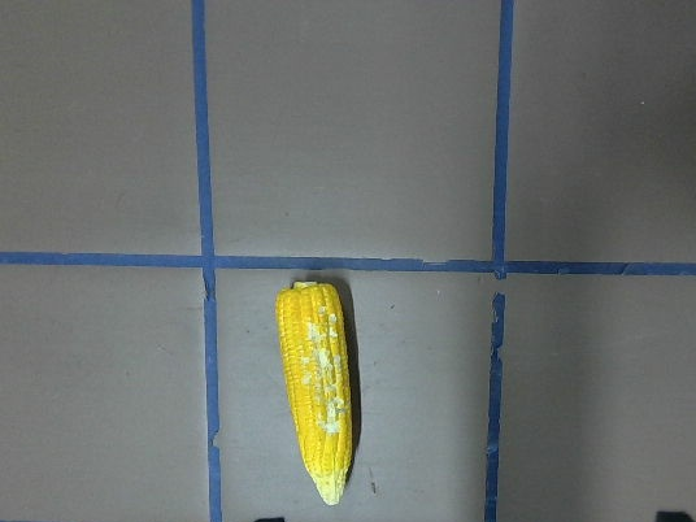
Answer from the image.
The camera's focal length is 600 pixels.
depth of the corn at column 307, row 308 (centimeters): 46.8
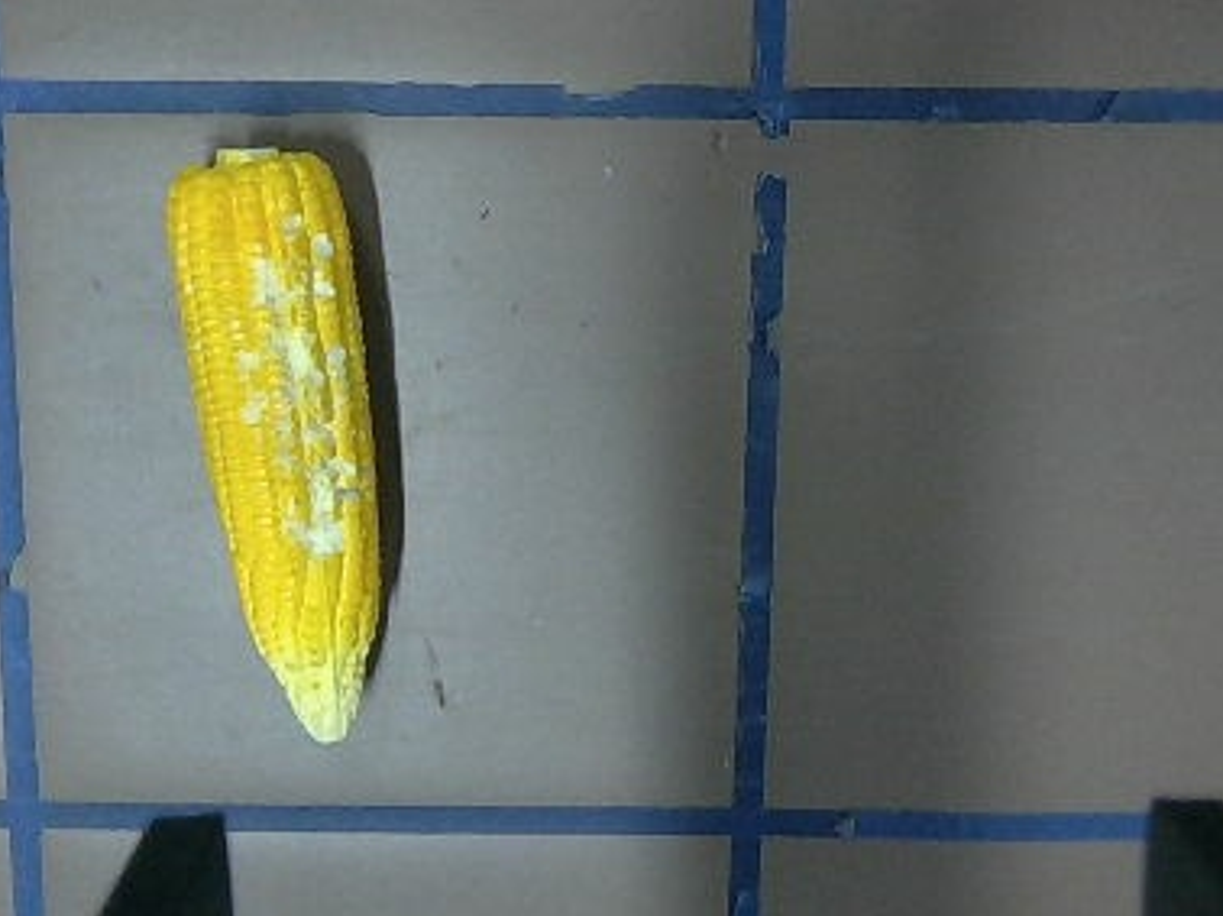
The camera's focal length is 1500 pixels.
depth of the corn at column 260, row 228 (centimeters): 37.4
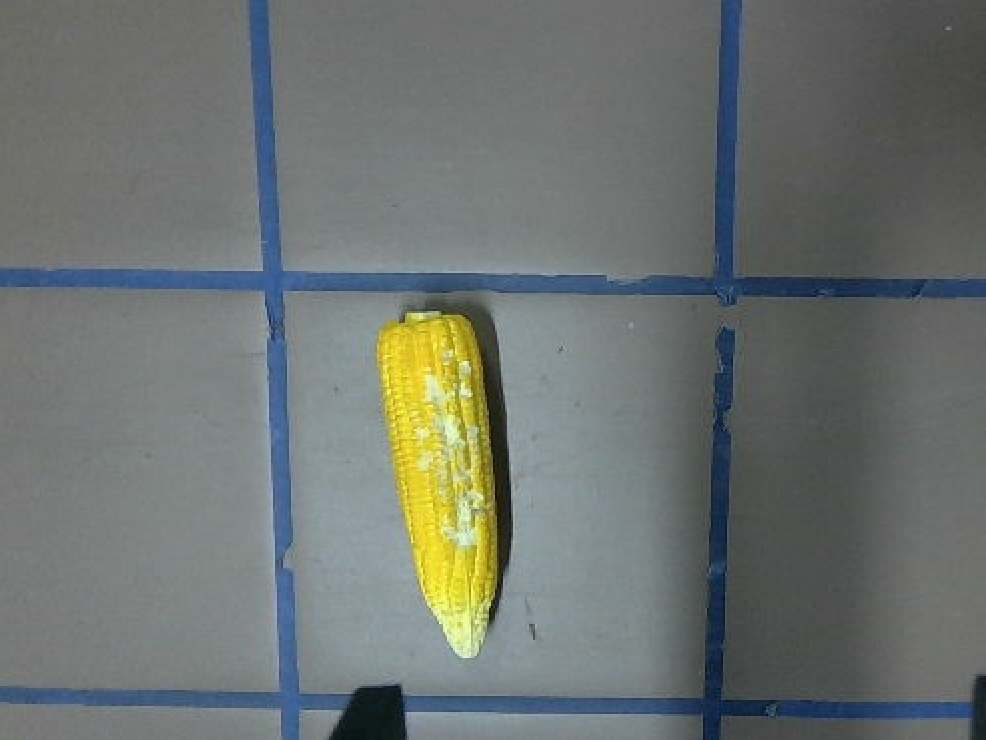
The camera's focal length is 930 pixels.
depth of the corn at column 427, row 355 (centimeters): 46.3
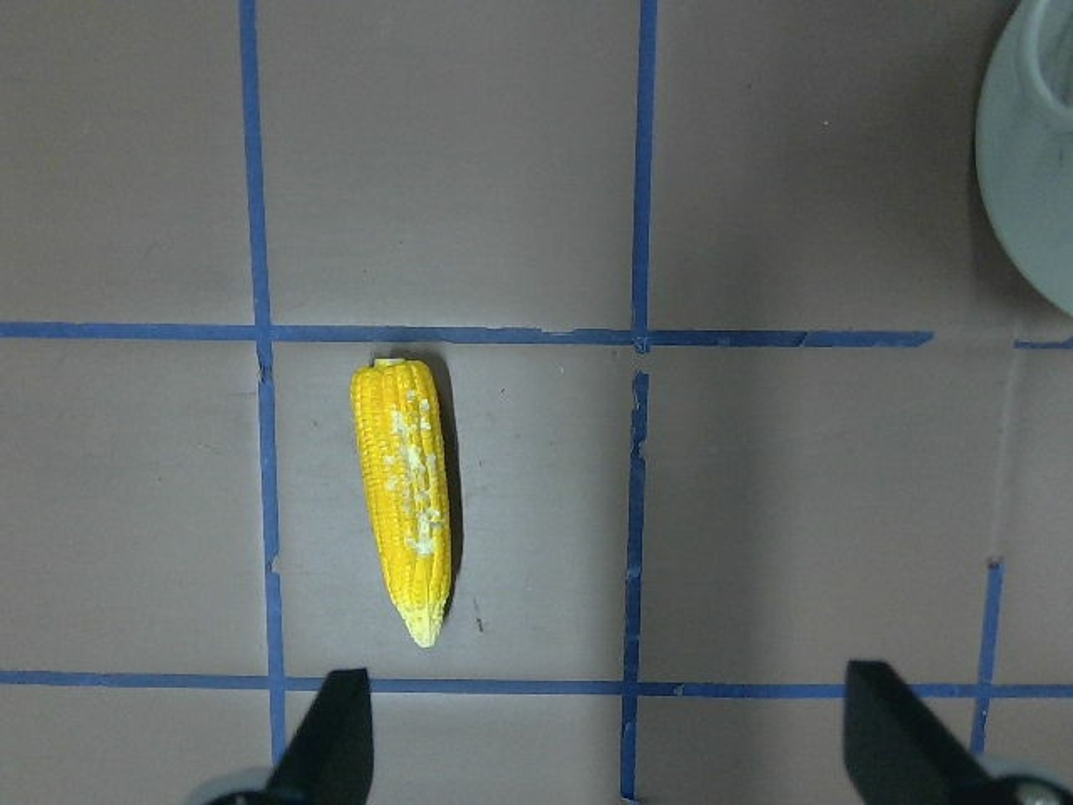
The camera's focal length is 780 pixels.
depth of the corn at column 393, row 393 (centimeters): 46.6
